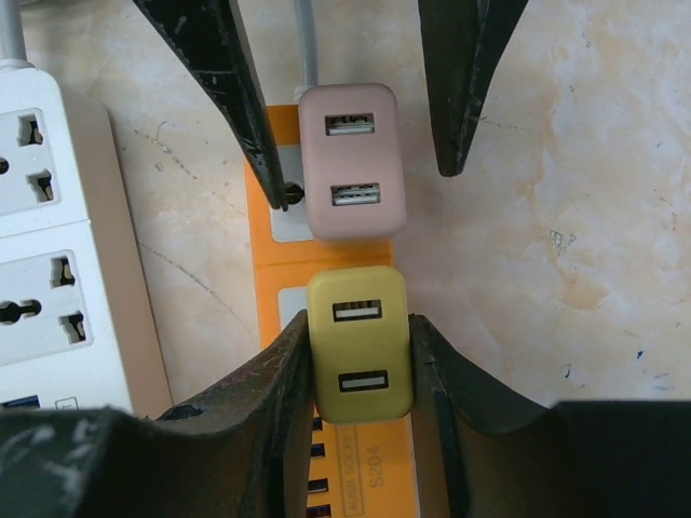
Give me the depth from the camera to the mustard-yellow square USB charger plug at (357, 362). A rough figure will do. 12 cm
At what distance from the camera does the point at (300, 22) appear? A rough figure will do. 20 cm
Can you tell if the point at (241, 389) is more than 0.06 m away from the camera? yep
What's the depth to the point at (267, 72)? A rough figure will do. 20 cm
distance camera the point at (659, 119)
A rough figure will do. 20 cm
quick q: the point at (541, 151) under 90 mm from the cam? nope
